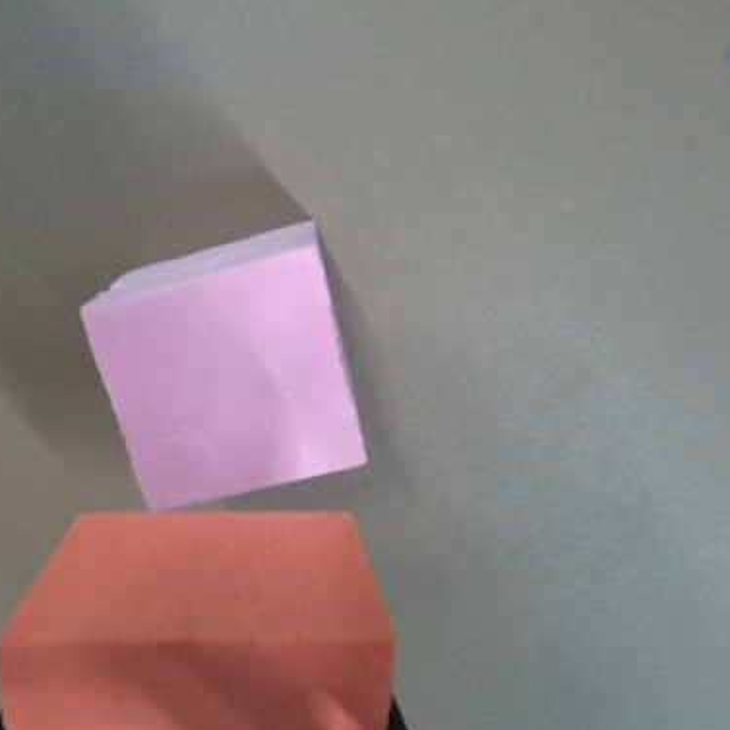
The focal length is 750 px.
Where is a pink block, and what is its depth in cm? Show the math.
Location: (227, 363)
Edges: (109, 396), (341, 342)
Span in pixels = sqrt((341 - 109)^2 + (396 - 342)^2) = 238 px
True span: about 6.1 cm
Distance = focal length * true span / span in pixels = 750 * 6.1 / 238 = 19.2 cm
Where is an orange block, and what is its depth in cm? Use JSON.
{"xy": [192, 711], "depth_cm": 11.5}
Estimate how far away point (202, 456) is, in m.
0.200
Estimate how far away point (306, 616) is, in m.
0.120
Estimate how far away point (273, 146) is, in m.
0.225
